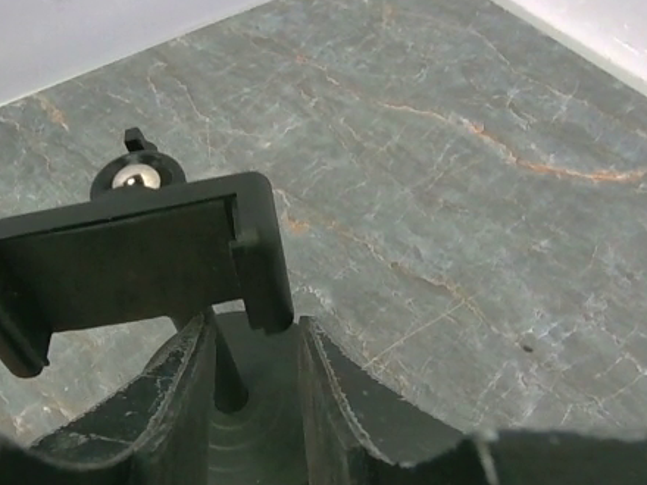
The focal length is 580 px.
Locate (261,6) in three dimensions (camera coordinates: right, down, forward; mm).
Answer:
(-59, -223, 542)

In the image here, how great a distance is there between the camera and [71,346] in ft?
1.061

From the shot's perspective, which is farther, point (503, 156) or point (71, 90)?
point (71, 90)

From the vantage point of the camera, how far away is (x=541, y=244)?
1.154 ft

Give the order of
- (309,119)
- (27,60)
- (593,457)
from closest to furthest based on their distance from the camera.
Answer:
(593,457), (309,119), (27,60)

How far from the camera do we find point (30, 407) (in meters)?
0.300

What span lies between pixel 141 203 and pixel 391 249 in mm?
242

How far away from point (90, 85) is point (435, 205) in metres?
0.314

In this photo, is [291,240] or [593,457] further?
[291,240]

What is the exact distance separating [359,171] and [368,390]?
309mm

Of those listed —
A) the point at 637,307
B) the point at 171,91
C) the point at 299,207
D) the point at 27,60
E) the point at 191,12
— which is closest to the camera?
the point at 637,307

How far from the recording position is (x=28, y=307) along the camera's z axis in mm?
133

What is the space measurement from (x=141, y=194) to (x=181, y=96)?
1.181 feet

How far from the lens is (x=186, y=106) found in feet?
1.494

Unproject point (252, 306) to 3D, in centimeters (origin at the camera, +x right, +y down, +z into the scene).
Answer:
(-1.7, 1.5, 13.2)

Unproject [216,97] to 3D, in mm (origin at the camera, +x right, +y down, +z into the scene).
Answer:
(-86, -117, 459)

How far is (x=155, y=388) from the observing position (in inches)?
3.76

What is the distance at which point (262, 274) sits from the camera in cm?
12.5

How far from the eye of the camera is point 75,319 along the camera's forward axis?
143 mm

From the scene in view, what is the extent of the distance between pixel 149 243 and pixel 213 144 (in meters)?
0.306

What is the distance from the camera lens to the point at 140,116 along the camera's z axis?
451 mm

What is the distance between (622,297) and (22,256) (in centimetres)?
30.7

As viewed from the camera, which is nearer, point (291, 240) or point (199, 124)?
point (291, 240)
